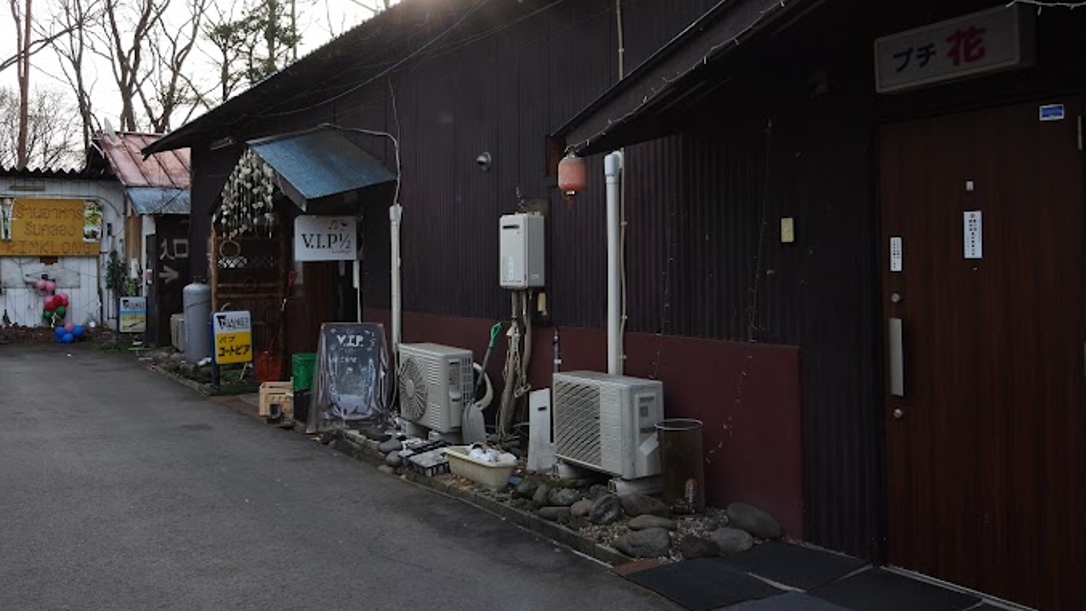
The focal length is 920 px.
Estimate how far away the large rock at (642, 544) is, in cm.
568.9
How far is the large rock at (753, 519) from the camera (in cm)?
588.9
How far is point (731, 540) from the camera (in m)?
5.68
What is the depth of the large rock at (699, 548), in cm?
563.1
